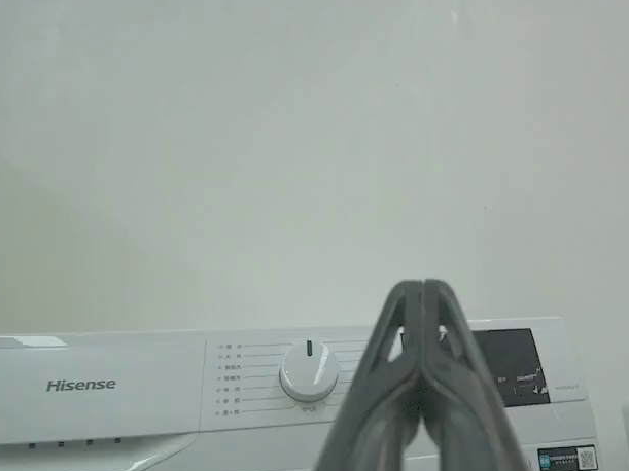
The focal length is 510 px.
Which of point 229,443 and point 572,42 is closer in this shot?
point 229,443

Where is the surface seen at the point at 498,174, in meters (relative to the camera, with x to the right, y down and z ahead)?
(0.386, -0.132, 1.025)

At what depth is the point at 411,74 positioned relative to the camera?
1.115 meters

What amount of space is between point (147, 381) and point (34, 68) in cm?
87.7

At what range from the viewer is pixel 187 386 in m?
0.507

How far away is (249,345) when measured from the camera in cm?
52.4

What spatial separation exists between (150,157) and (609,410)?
3.458 feet

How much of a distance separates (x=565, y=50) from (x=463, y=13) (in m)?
0.263

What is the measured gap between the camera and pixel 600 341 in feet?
3.040

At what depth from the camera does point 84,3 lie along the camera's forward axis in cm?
117.9

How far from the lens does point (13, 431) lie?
0.489 metres

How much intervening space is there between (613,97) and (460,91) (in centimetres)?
38.5

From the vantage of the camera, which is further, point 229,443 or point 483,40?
point 483,40

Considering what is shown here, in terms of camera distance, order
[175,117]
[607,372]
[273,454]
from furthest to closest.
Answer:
[175,117] → [607,372] → [273,454]

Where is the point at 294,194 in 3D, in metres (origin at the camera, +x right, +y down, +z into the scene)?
(-0.038, -0.079, 1.038)

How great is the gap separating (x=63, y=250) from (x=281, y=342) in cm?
66.4

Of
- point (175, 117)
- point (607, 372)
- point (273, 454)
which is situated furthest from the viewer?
point (175, 117)

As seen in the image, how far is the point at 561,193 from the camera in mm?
1018

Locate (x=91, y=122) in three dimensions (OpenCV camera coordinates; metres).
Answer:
(-0.438, -0.222, 1.123)

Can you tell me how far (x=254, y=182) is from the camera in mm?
1064

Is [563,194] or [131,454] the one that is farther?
[563,194]

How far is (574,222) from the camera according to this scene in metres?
0.998

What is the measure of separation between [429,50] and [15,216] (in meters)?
0.895
